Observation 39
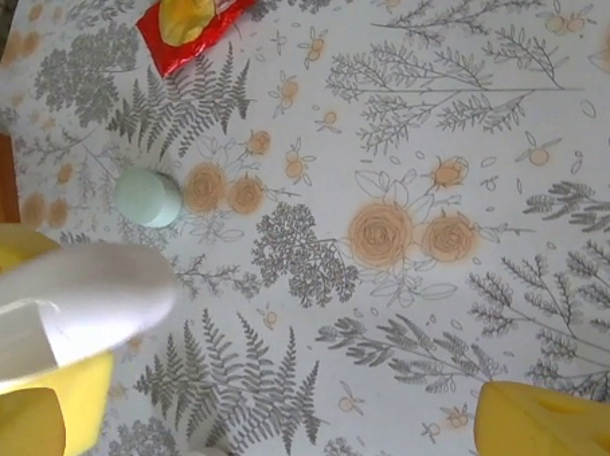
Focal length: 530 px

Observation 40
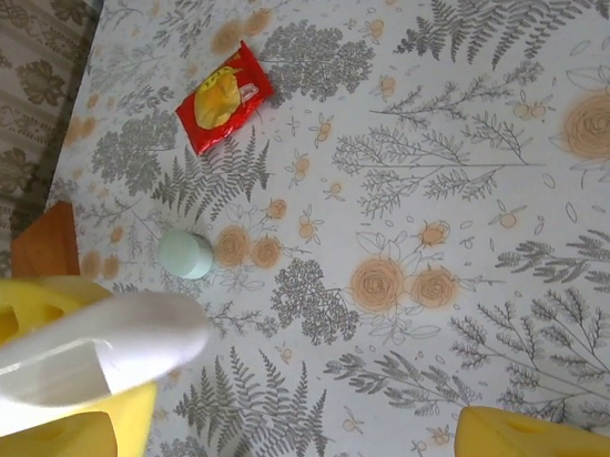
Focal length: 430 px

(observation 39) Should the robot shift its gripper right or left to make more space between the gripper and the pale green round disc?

Right.

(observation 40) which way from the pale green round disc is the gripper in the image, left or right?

Right.

